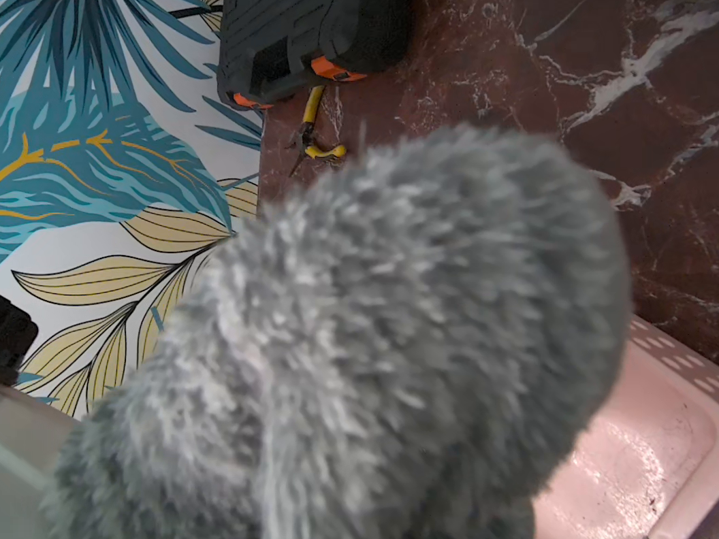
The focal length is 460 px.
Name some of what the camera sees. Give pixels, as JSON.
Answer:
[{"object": "grey fluffy cloth", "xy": [391, 359]}]

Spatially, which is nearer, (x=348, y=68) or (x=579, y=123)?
(x=579, y=123)

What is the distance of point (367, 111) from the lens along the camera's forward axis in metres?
0.52

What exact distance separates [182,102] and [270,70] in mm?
210

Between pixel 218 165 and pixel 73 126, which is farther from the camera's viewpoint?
pixel 218 165

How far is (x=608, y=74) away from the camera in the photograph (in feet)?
1.03

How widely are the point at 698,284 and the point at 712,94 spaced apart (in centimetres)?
9.9

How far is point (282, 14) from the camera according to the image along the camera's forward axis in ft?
1.72

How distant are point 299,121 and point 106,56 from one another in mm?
311

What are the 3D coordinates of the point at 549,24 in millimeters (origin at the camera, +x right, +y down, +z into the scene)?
(138, -168, 348)

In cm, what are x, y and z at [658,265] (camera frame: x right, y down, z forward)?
(17.8, -0.3, 29.0)

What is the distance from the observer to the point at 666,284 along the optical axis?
287 mm

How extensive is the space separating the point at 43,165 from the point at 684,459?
2.515 feet

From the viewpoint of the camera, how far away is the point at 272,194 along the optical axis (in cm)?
70.8

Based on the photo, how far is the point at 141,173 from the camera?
706 millimetres

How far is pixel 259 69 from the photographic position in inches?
23.74

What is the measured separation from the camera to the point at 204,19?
0.74m

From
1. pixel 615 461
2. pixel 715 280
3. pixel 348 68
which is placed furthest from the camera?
pixel 348 68
